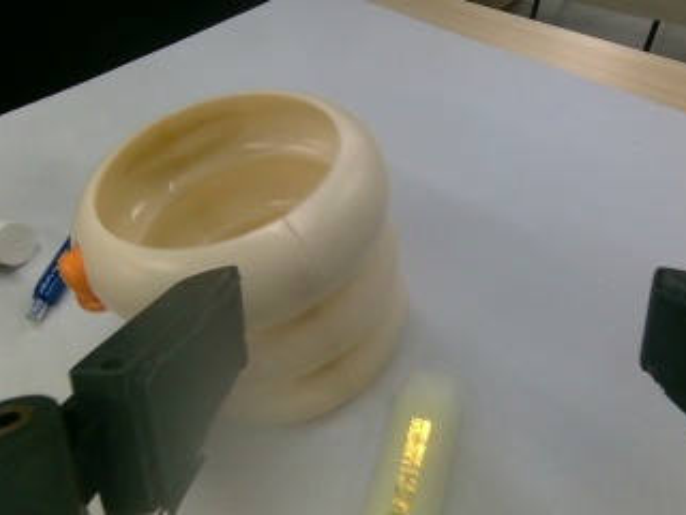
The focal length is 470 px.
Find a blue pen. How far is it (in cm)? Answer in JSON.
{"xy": [48, 280], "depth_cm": 24.3}
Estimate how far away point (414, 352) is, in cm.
20.6
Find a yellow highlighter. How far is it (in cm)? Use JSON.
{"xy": [412, 475], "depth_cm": 16.0}
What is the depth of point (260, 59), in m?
0.40
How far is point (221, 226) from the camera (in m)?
0.20
